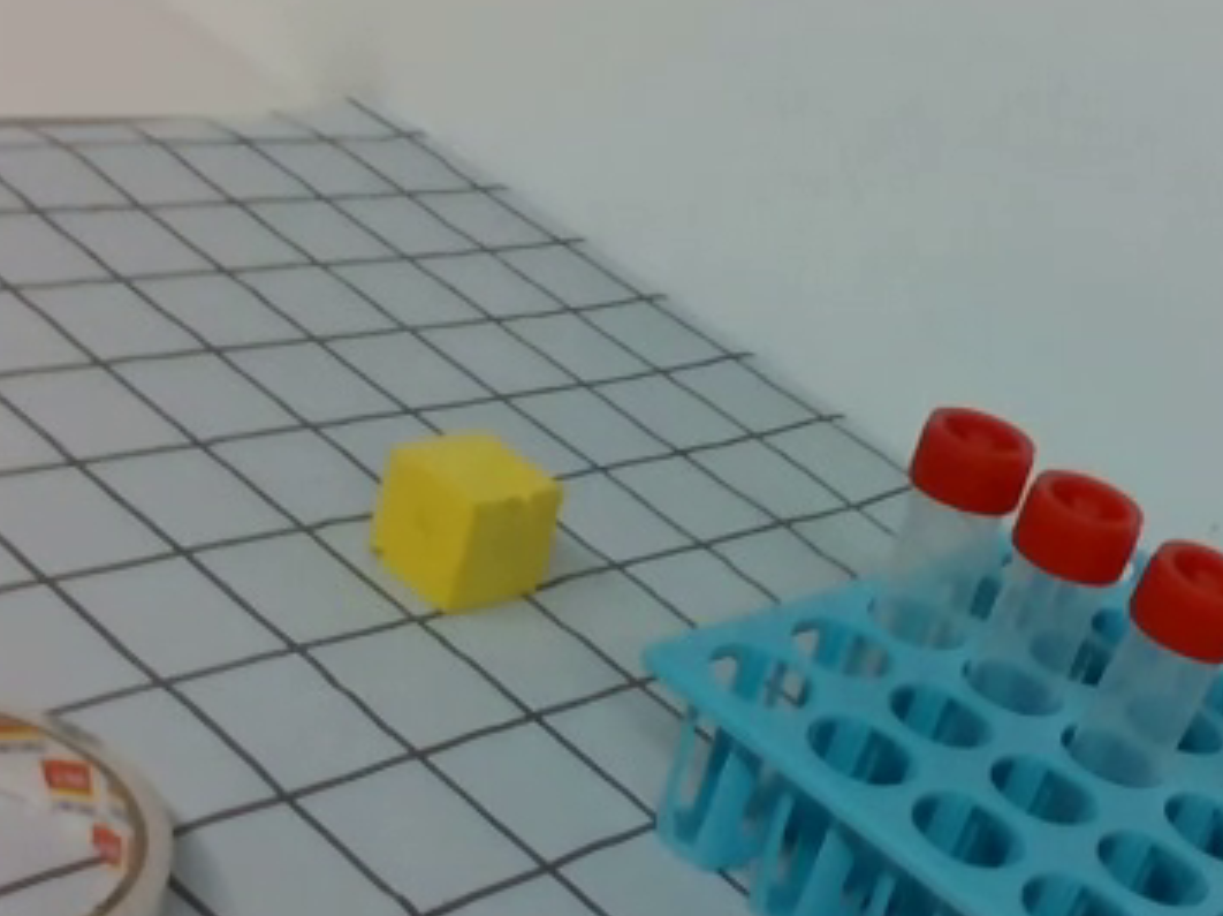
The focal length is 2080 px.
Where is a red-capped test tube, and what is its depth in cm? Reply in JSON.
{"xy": [1197, 599], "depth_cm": 48.1}
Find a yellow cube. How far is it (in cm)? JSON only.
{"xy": [468, 509], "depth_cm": 54.3}
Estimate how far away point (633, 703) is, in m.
0.554
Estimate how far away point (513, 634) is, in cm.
56.2
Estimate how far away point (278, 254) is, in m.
0.717
